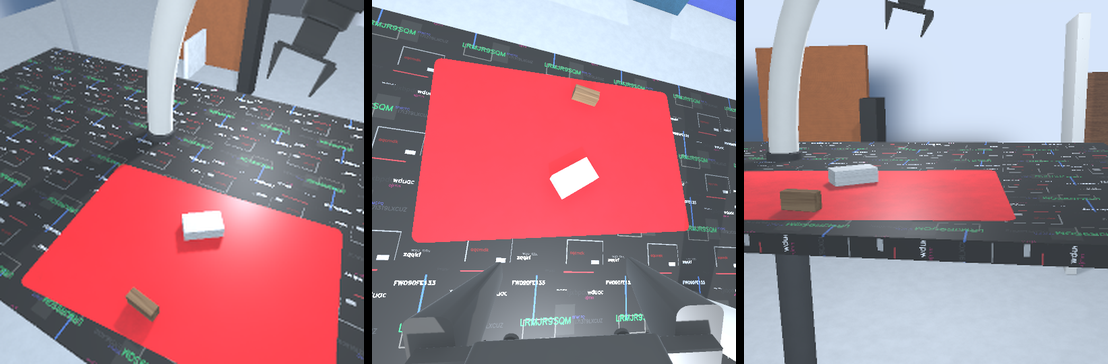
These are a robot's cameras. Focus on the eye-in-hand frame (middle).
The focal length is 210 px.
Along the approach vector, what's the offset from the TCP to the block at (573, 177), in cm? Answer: Something like 30.8 cm.
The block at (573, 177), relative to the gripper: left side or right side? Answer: Right!
